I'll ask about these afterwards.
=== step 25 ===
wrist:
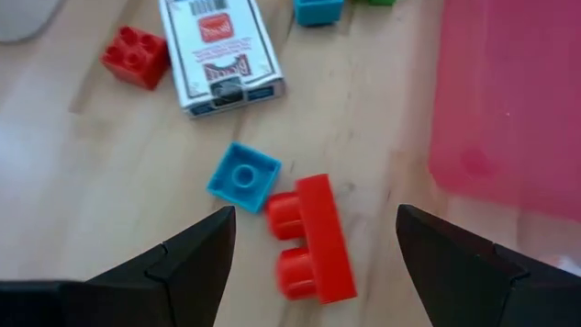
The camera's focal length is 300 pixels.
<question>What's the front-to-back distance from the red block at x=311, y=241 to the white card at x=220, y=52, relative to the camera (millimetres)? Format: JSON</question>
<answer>{"estimate_mm": 46}</answer>
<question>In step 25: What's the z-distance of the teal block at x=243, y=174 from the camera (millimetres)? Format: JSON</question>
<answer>{"estimate_mm": 176}</answer>
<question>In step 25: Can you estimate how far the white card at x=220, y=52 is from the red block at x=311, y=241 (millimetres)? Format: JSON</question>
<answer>{"estimate_mm": 133}</answer>
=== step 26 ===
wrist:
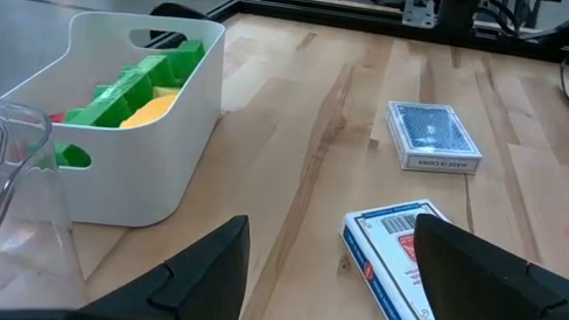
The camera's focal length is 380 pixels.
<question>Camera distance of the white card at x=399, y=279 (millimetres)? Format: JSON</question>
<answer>{"estimate_mm": 207}</answer>
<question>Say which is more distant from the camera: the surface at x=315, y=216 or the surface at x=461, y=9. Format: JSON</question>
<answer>{"estimate": "surface at x=461, y=9"}</answer>
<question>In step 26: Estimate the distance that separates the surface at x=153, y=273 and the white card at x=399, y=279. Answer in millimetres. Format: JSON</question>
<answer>{"estimate_mm": 168}</answer>
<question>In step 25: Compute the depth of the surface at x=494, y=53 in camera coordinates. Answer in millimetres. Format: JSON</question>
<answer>{"estimate_mm": 221}</answer>
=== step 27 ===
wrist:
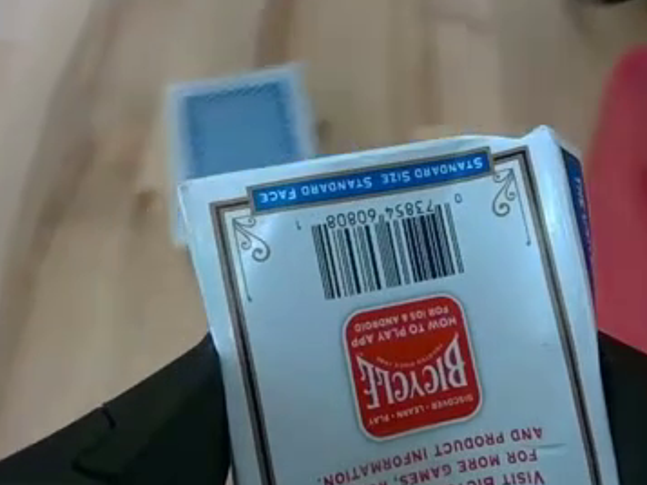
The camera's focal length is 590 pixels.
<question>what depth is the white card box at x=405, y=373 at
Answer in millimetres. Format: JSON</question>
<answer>{"estimate_mm": 90}</answer>
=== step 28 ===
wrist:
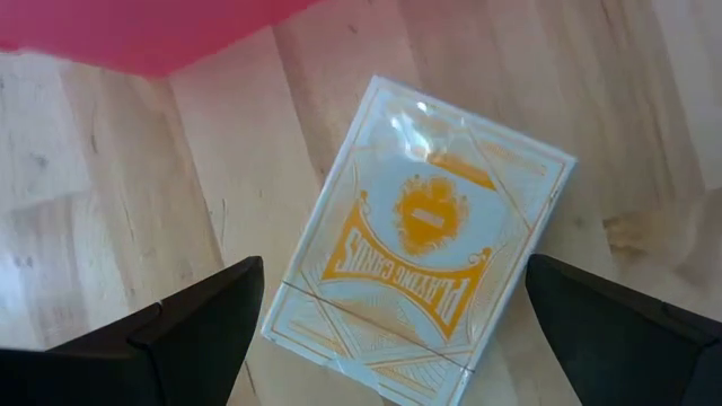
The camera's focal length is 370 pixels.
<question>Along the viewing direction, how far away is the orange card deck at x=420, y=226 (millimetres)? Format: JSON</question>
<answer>{"estimate_mm": 115}</answer>
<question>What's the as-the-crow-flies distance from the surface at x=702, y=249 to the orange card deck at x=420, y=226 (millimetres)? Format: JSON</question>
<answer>{"estimate_mm": 100}</answer>
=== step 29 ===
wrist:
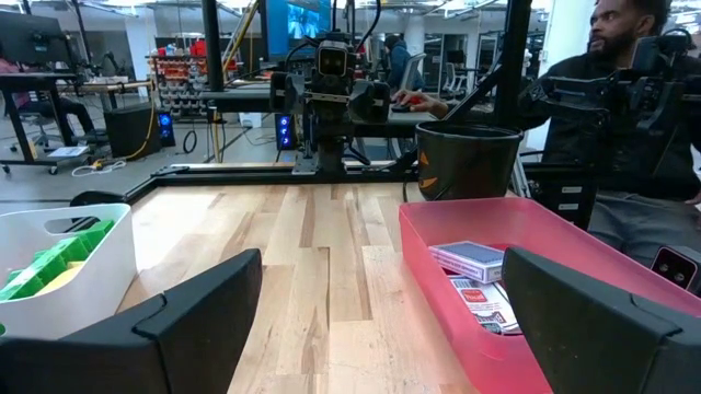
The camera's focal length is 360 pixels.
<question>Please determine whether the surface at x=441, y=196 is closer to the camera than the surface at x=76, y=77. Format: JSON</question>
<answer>{"estimate": true}</answer>
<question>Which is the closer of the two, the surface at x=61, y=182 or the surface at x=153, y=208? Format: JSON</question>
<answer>{"estimate": "surface at x=153, y=208"}</answer>
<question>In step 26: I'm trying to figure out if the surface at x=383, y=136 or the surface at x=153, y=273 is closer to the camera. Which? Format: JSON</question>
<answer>{"estimate": "surface at x=153, y=273"}</answer>
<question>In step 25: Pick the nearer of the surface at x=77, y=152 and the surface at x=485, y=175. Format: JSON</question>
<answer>{"estimate": "surface at x=485, y=175"}</answer>
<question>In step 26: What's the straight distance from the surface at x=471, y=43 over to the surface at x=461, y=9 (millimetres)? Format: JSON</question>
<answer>{"estimate_mm": 54}</answer>
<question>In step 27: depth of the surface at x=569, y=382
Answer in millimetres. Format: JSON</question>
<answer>{"estimate_mm": 88}</answer>
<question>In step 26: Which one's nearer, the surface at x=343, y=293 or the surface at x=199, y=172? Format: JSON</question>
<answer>{"estimate": "surface at x=343, y=293"}</answer>
